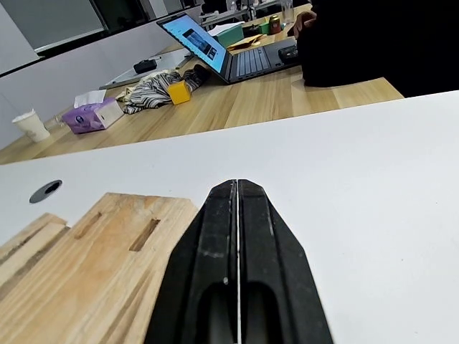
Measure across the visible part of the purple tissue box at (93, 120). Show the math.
True size ~ 6.8 cm
Edge pixels: (89, 105), (96, 129)
Size in pixels = sqrt((96 - 89)**2 + (129 - 105)**2) = 25 px
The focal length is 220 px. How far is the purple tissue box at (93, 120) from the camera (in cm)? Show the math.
Depth = focal length * true size / size in pixels = 220 * 6.8 / 25 = 59.8 cm
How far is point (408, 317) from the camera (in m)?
0.140
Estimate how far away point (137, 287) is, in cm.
17.6
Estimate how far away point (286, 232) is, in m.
0.065
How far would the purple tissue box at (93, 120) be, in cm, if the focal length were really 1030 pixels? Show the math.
Depth = focal length * true size / size in pixels = 1030 * 6.8 / 25 = 280.2 cm
